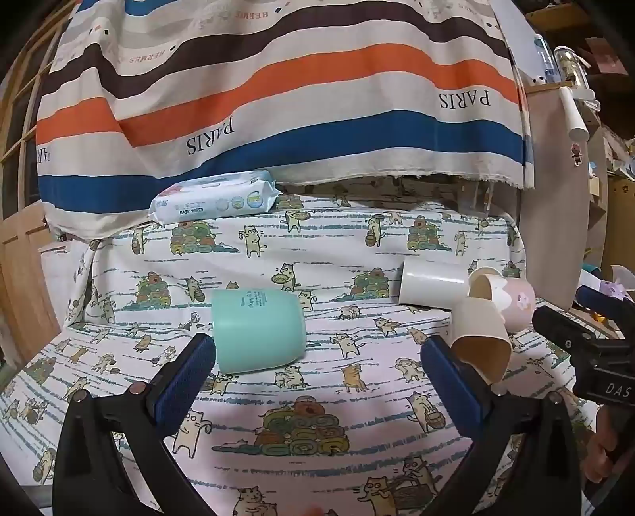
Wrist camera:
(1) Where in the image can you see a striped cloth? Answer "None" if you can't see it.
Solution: x=278, y=99
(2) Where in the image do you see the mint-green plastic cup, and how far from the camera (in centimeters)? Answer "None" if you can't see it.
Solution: x=258, y=330, 21.5 cm
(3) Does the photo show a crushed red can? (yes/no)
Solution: no
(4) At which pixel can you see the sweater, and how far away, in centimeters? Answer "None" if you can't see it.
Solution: None
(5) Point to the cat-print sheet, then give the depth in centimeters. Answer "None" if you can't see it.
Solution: x=317, y=436, 16.6 cm
